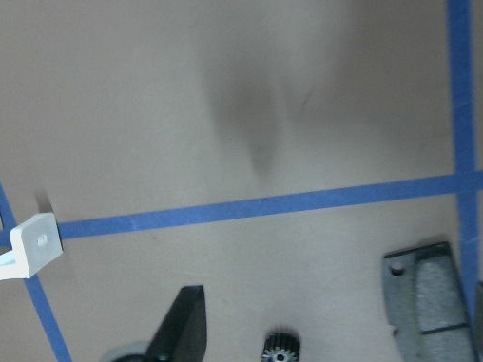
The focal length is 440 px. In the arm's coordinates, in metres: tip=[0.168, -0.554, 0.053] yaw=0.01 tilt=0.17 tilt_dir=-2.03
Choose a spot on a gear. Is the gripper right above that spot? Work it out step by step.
Gear: pixel (282, 347)
Spot straight below the gripper: (338, 214)
Offset right in the picture ≈ -0.030 m
Offset up in the picture ≈ -0.078 m
Picture right, in the arm's axes = (cos(yaw), sin(yaw)) = (cos(0.01), sin(0.01)) = (1.000, 0.010)
Picture up, in the arm's axes = (-sin(yaw), cos(yaw)) = (-0.010, 1.000)
Move = offset right × picture right + offset up × picture up = -0.030 × (1.000, 0.010) + (-0.078) × (-0.010, 1.000) = (-0.029, -0.078) m
Target = tip + move = (0.168, -0.554) + (-0.029, -0.078) = (0.139, -0.632) m
Distance to move = √((-0.029)² + (-0.078)²) = 0.083 m
Lined up (within 0.02 m)? 0.083 ≥ 0.02, so no
